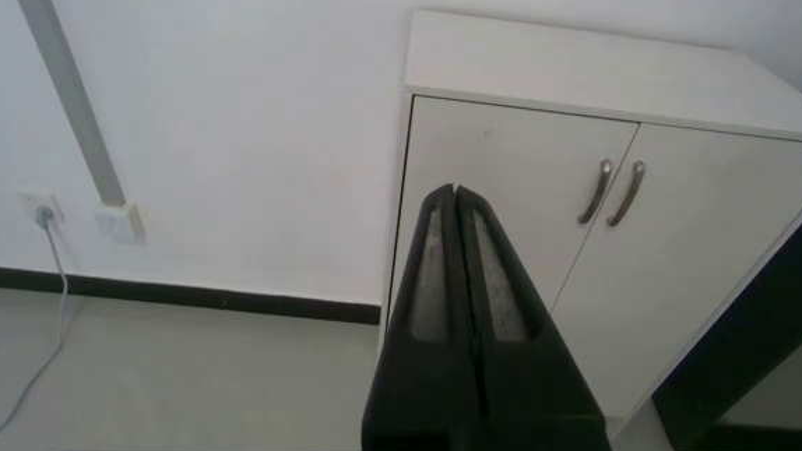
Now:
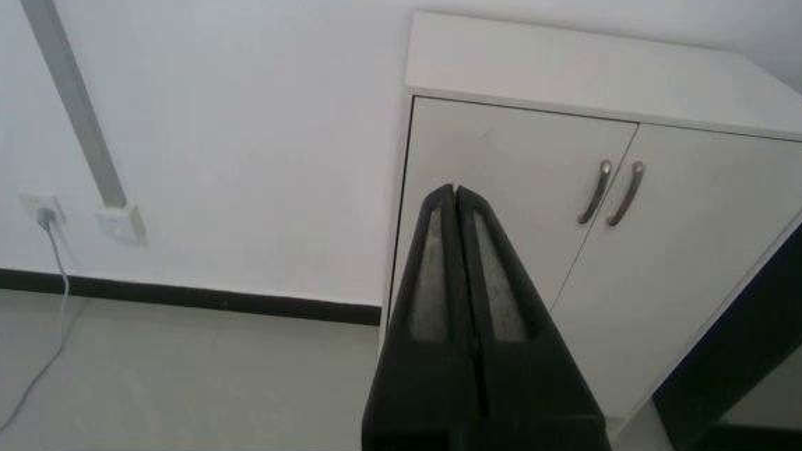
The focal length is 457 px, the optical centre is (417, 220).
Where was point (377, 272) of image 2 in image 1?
[377, 272]
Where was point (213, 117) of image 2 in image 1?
[212, 116]
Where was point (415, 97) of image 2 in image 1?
[415, 96]
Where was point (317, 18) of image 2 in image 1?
[317, 17]
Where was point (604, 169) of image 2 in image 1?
[604, 169]
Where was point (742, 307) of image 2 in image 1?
[742, 307]
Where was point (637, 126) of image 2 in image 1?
[638, 126]
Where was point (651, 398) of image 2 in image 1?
[651, 398]
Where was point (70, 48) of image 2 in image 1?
[68, 46]
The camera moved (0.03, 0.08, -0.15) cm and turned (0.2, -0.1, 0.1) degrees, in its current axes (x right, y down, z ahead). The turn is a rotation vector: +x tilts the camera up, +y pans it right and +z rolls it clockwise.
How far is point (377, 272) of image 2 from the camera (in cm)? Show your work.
Same point in image 1: (377, 272)
Lens distortion: small
Corrected for the turn = (377, 272) rotated by (-0.2, 0.1, -0.1) degrees = (378, 274)
Shift in y = 274 - 272 = 2 px, too small to triangulate
Depth by eye ≈ 66.4 cm
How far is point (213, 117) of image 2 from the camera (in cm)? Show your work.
Same point in image 1: (212, 116)
Lens distortion: small
Corrected for the turn = (212, 116) rotated by (-0.2, 0.1, -0.1) degrees = (213, 118)
Shift in y = 118 - 117 = 1 px, too small to triangulate
Depth by eye ≈ 51.0 cm
